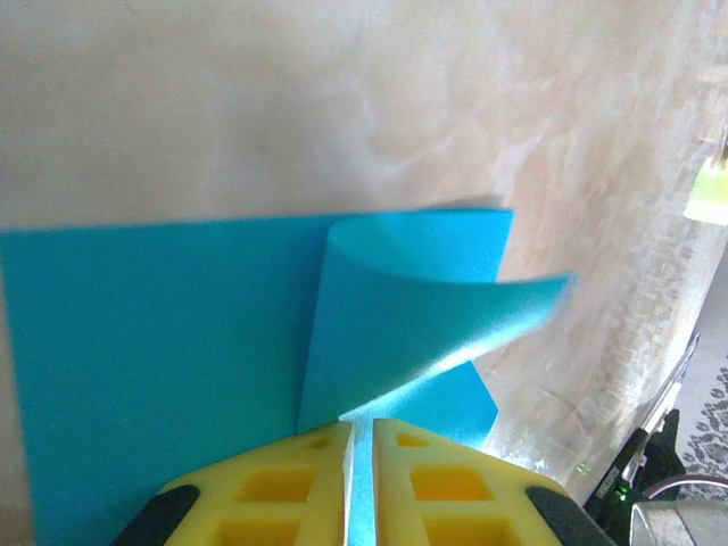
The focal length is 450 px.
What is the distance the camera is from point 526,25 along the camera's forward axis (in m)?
0.092

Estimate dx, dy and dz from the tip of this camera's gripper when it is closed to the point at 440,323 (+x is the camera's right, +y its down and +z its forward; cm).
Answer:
(1.7, -2.4, 0.3)

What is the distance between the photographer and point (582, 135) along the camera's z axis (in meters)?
0.129

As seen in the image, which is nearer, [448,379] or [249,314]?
[249,314]

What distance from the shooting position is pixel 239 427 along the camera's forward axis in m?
0.073

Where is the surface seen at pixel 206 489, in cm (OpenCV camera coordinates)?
(-2.1, 3.0, 6.4)

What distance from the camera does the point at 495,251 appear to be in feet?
0.361

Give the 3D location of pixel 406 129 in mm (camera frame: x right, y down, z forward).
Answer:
(9, -26, 77)

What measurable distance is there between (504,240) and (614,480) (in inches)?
16.06

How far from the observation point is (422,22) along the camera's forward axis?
72 millimetres

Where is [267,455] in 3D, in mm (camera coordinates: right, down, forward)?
(-15, 30, 74)

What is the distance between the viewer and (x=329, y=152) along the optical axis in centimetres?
6.7

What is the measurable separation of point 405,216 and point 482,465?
44mm

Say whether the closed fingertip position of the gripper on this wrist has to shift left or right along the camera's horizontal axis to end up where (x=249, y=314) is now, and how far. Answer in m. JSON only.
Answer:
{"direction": "left", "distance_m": 0.017}

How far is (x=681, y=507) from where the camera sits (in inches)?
14.52

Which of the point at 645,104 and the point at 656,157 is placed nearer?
the point at 645,104

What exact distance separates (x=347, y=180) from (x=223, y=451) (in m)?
0.048

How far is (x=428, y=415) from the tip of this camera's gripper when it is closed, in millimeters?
29

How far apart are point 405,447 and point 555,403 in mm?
154

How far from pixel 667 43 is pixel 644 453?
1.679ft

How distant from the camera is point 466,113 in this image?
0.088 meters

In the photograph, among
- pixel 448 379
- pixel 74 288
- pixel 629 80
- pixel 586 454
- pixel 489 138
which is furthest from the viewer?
pixel 586 454

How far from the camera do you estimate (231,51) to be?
0.172 ft

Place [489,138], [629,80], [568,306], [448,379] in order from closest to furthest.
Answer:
[489,138] → [448,379] → [629,80] → [568,306]

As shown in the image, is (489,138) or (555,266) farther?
(555,266)

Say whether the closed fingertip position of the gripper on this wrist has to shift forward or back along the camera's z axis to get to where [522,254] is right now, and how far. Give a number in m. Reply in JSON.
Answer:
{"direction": "forward", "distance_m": 0.033}
